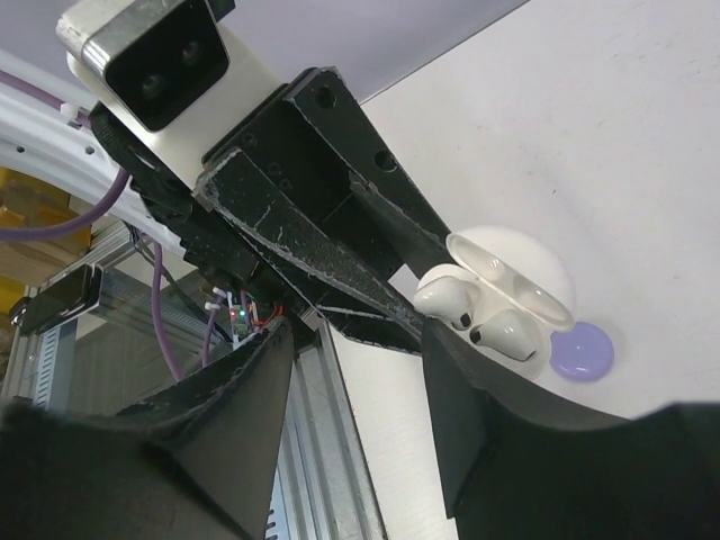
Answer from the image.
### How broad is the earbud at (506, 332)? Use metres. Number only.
0.017

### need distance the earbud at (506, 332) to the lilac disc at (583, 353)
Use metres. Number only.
0.248

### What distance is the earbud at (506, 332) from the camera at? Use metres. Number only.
0.134

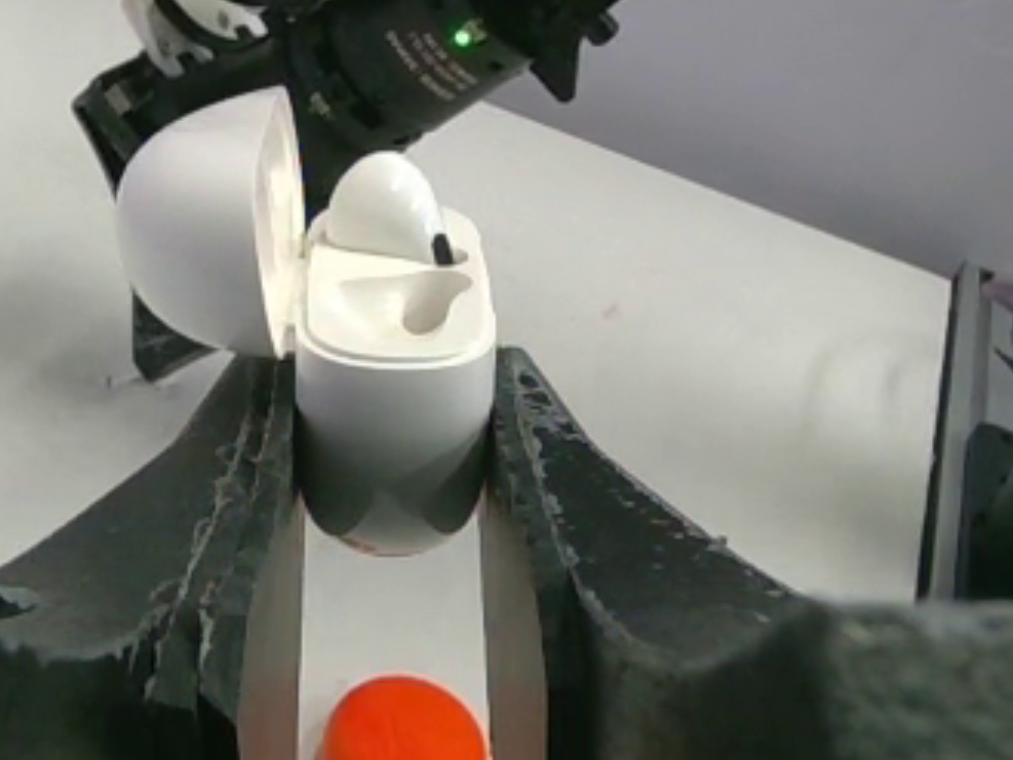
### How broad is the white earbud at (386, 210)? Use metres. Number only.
0.012

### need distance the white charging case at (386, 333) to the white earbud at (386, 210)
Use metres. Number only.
0.020

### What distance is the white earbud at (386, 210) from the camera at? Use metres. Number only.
0.135

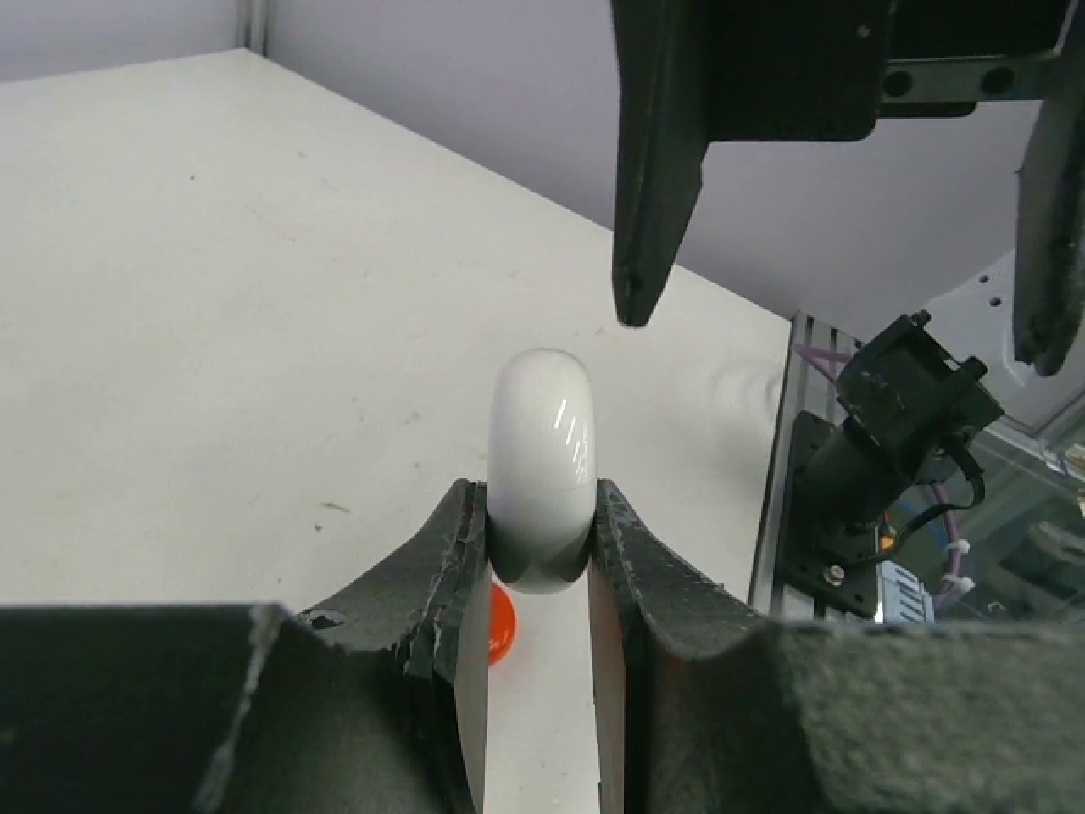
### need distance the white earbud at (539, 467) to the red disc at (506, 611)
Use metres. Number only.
0.226

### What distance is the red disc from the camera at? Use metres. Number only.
0.323

